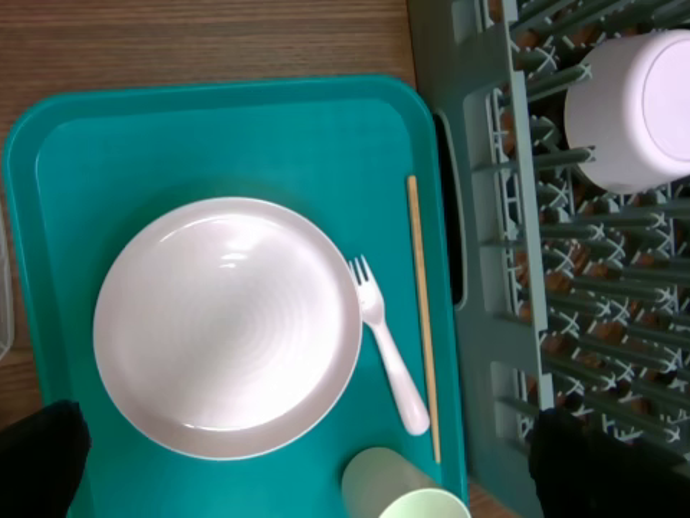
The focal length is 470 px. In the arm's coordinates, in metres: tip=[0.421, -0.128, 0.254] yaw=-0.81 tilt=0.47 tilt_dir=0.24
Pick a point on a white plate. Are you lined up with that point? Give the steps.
White plate: at (230, 325)
Where the gripper would land: (222, 287)
Gap right in the image ≈ 0.005 m
Gap up in the image ≈ -0.028 m
Image right, in the arm's axes = (cos(yaw), sin(yaw)) = (cos(-0.81), sin(-0.81)) = (0.689, -0.724)
Image up, in the arm's axes = (-sin(yaw), cos(yaw)) = (0.724, 0.689)
Move = gap right × image right + gap up × image up = 0.005 × (0.689, -0.724) + (-0.028) × (0.724, 0.689) = (-0.017, -0.023) m
Target = tip + move = (0.421, -0.128) + (-0.017, -0.023) = (0.404, -0.151) m
Distance to move = √((-0.017)² + (-0.023)²) = 0.029 m
Lined up (within 0.02 m)? 0.029 ≥ 0.02, so no
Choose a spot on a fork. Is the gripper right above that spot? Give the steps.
Fork: at (410, 403)
Where the gripper would land: (222, 287)
Gap right in the image ≈ 0.148 m
Gap up in the image ≈ -0.095 m
Image right, in the arm's axes = (cos(yaw), sin(yaw)) = (cos(-0.81), sin(-0.81)) = (0.689, -0.724)
Image up, in the arm's axes = (-sin(yaw), cos(yaw)) = (0.724, 0.689)
Move = gap right × image right + gap up × image up = 0.148 × (0.689, -0.724) + (-0.095) × (0.724, 0.689) = (0.033, -0.173) m
Target = tip + move = (0.421, -0.128) + (0.033, -0.173) = (0.454, -0.301) m
Distance to move = √(0.033² + (-0.173)²) = 0.176 m
Lined up (within 0.02 m)? 0.176 ≥ 0.02, so no
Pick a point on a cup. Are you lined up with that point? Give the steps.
Cup: at (387, 489)
Where the gripper would land: (222, 287)
Gap right in the image ≈ 0.103 m
Gap up in the image ≈ -0.130 m
Image right, in the arm's axes = (cos(yaw), sin(yaw)) = (cos(-0.81), sin(-0.81)) = (0.689, -0.724)
Image up, in the arm's axes = (-sin(yaw), cos(yaw)) = (0.724, 0.689)
Move = gap right × image right + gap up × image up = 0.103 × (0.689, -0.724) + (-0.130) × (0.724, 0.689) = (-0.023, -0.164) m
Target = tip + move = (0.421, -0.128) + (-0.023, -0.164) = (0.398, -0.292) m
Distance to move = √((-0.023)² + (-0.164)²) = 0.166 m
Lined up (within 0.02 m)? 0.166 ≥ 0.02, so no
